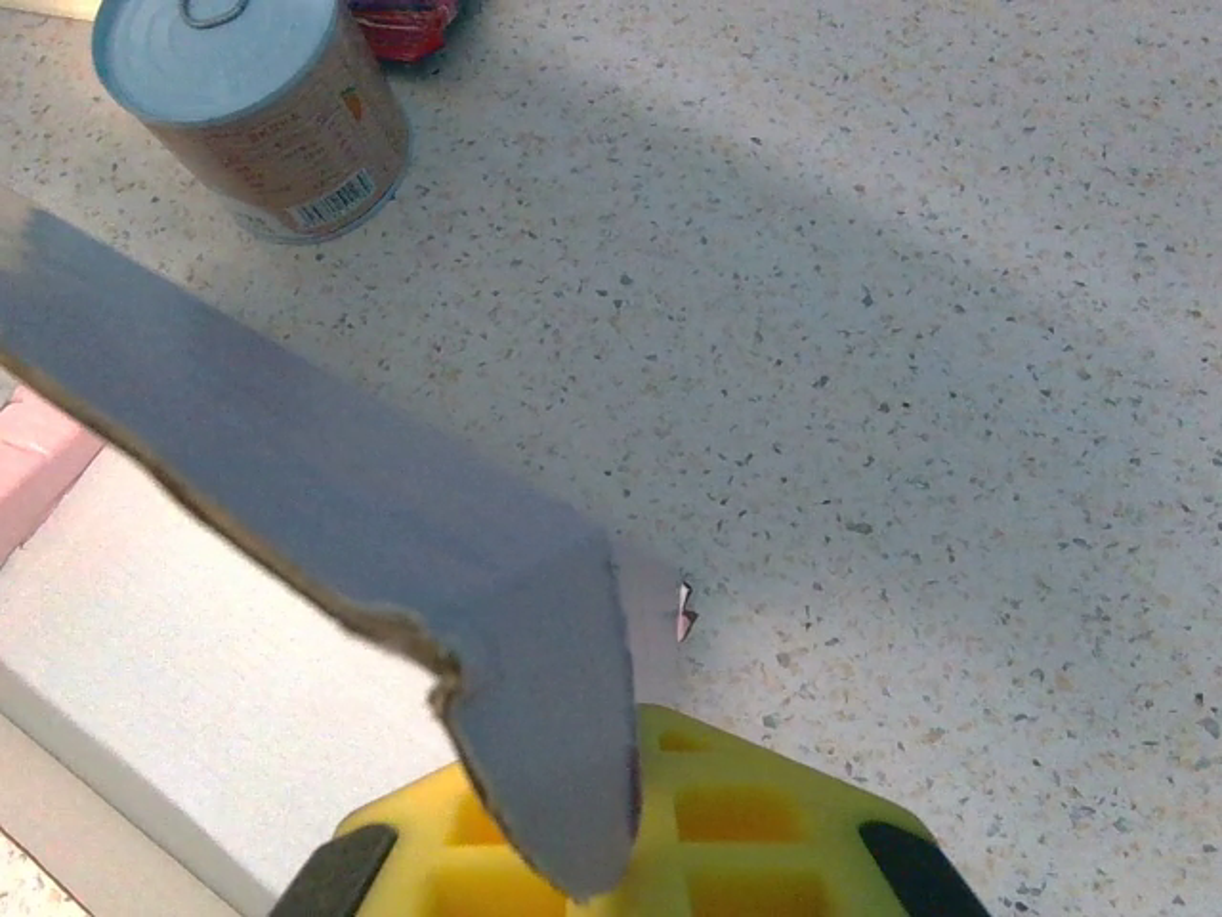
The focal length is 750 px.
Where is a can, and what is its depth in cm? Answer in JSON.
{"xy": [270, 96], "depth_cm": 20.8}
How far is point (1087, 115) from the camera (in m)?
0.250
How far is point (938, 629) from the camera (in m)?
0.208
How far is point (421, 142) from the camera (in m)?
0.274
